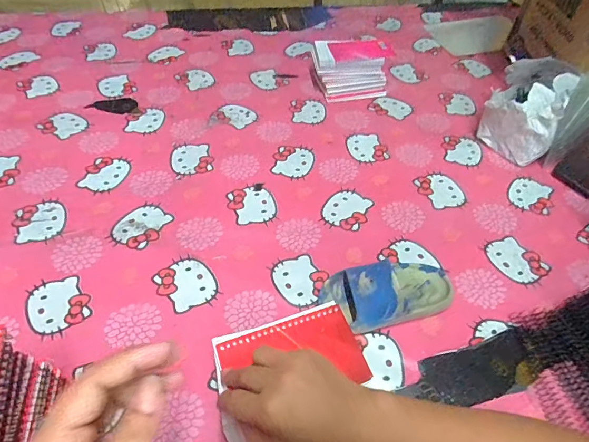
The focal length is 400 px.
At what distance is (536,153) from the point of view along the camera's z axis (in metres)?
0.696

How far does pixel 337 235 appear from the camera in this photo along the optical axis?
611 millimetres

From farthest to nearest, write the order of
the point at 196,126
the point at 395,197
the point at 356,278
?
the point at 196,126 > the point at 395,197 > the point at 356,278

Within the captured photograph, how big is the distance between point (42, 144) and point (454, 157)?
0.746 m

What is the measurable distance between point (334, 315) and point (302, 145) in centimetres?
40.8

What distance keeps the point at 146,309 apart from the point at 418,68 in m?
0.789

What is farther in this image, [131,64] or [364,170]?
[131,64]

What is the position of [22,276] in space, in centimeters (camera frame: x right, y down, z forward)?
(-36.9, 7.6, 54.6)

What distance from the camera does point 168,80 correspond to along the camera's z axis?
86.5 cm

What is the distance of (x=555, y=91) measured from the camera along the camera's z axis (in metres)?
0.666

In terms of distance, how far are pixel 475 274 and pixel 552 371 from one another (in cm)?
14.7

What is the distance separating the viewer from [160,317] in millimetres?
516

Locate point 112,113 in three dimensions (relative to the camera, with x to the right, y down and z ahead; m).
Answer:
(-0.356, -0.210, 0.785)

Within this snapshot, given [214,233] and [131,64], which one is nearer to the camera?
[214,233]

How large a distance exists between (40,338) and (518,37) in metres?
1.100

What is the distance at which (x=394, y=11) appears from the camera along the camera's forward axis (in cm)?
109.9

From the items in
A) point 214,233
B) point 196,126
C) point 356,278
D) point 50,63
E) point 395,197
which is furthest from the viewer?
point 50,63

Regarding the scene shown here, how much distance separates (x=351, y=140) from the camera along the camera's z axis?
75.7 cm

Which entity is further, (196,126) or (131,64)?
(131,64)

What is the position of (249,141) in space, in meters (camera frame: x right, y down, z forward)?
(-0.083, -0.148, 0.745)

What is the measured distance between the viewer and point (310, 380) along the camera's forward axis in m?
0.300

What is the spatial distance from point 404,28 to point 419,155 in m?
0.515

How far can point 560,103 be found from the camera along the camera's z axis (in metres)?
0.638
